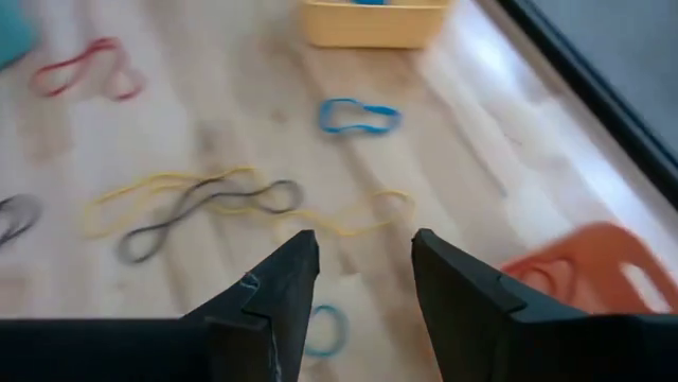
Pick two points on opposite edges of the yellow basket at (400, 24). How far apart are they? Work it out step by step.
Physical span ≈ 12.8 cm
Edge pixels: (302, 23), (442, 23)
Apparent span = 442 - 302 = 140 px
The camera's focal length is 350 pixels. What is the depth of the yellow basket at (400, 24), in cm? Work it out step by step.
Distance = focal length * physical span / apparent span = 350 * 12.8 / 140 = 32.0 cm
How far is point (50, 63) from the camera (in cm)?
32.5
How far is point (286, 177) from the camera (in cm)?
29.0
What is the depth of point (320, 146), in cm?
30.3
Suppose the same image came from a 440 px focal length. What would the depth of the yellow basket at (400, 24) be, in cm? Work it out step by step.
Distance = focal length * physical span / apparent span = 440 * 12.8 / 140 = 40.2 cm
